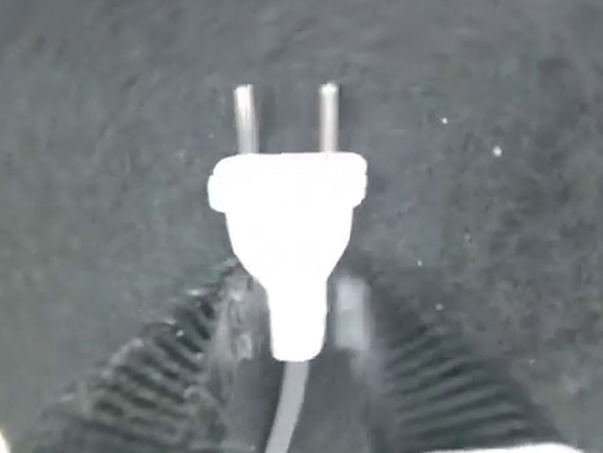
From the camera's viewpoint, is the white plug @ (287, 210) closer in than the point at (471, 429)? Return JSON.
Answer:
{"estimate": false}
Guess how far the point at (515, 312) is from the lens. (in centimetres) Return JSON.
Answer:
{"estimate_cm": 13.0}
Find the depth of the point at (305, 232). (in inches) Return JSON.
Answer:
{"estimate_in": 4.3}
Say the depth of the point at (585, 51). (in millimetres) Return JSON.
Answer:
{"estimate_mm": 107}
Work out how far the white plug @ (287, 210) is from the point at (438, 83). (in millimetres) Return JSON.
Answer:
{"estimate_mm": 34}
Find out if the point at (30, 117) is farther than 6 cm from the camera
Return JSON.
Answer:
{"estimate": true}
